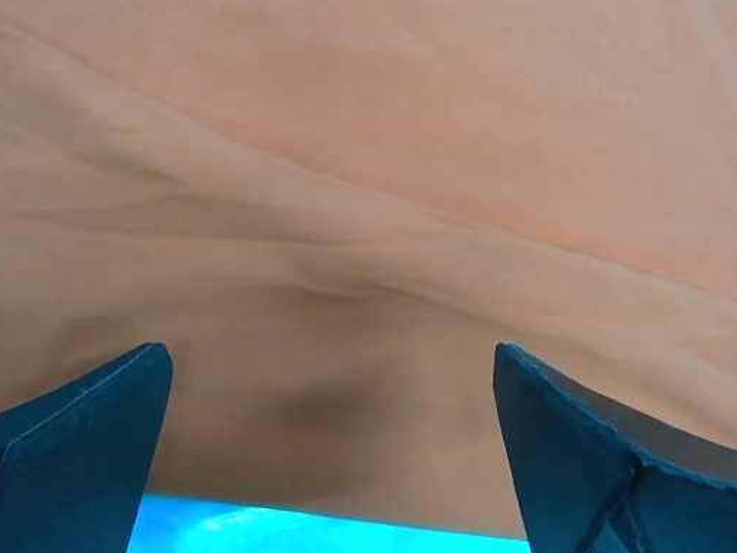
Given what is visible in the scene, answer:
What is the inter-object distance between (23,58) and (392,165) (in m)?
0.117

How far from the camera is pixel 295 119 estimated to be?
186 mm

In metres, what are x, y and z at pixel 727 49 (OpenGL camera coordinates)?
(0.171, 0.108, -0.265)

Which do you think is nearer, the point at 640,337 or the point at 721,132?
the point at 640,337

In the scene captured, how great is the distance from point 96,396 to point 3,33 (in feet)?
0.385

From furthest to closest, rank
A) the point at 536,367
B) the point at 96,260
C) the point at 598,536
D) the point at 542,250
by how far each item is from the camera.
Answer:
1. the point at 542,250
2. the point at 96,260
3. the point at 536,367
4. the point at 598,536

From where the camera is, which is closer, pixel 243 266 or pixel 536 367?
pixel 536 367

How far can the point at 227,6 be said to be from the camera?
180 millimetres

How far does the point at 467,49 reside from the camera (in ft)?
0.696

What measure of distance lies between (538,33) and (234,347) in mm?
170

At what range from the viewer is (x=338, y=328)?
0.186 m

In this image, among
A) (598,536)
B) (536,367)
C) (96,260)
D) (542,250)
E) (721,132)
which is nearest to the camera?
(598,536)

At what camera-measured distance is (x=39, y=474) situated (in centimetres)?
8.6

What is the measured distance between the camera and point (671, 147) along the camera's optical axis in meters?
0.247

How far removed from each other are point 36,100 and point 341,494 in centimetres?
15.1

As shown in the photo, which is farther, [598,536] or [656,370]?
[656,370]

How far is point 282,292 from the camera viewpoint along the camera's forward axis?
0.590 ft

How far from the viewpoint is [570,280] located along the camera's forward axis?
0.729ft

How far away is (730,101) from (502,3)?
0.421 ft

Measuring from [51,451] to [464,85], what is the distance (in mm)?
179

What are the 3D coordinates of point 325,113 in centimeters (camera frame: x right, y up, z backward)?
(-1.5, 5.5, -19.0)

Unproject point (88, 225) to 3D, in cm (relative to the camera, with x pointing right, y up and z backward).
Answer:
(-8.1, 1.5, -16.1)

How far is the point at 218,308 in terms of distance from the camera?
17.2cm
